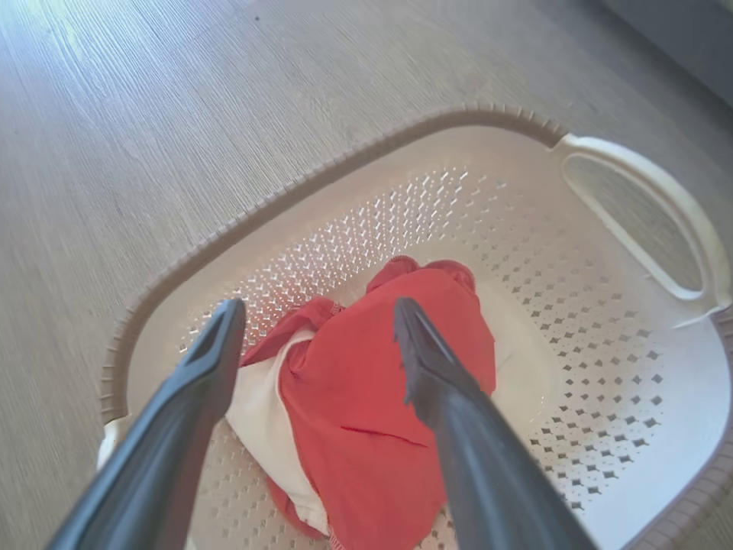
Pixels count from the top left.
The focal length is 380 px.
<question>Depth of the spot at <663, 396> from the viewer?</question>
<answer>Approx. 22.0 cm</answer>
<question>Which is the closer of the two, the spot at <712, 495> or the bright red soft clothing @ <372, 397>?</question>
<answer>The spot at <712, 495></answer>
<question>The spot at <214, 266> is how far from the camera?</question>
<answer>Approx. 20.9 cm</answer>
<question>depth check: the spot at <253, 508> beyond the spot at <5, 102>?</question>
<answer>No</answer>
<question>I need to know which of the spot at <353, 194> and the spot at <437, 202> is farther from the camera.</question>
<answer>The spot at <437, 202></answer>
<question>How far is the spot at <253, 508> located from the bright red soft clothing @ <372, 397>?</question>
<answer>Approx. 10.6 cm</answer>
